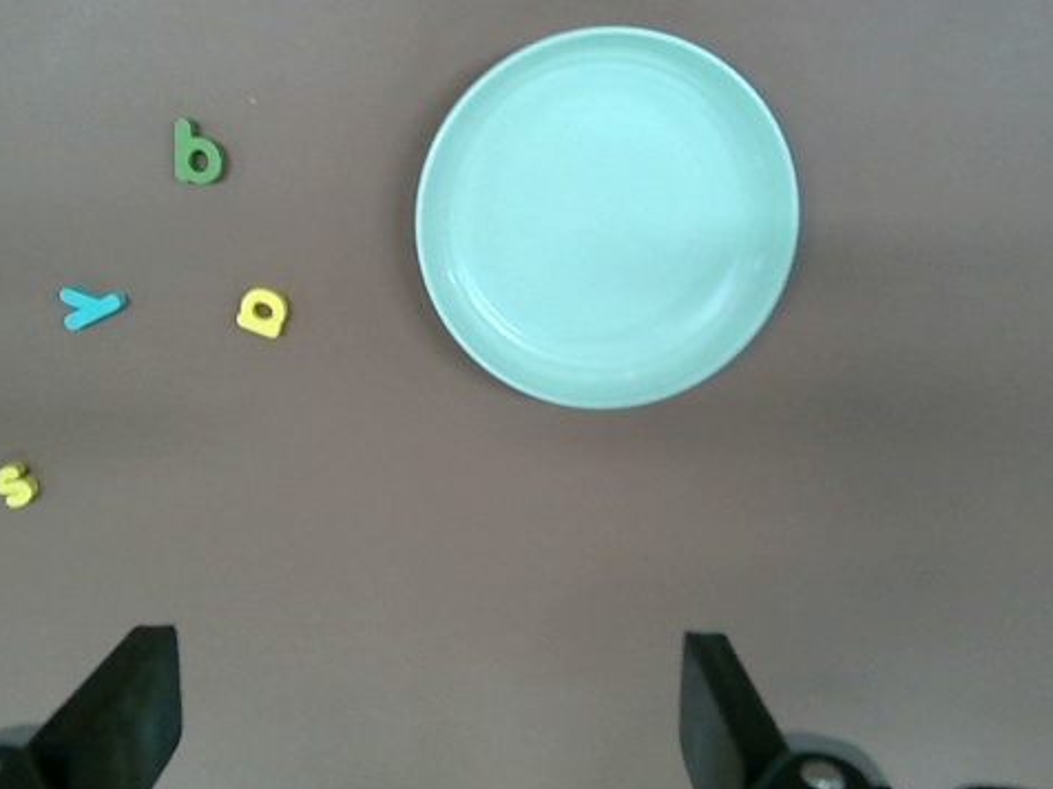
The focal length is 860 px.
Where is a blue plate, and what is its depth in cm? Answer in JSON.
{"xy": [609, 202], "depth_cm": 46.0}
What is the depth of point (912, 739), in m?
0.57
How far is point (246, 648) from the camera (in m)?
0.55
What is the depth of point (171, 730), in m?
0.15
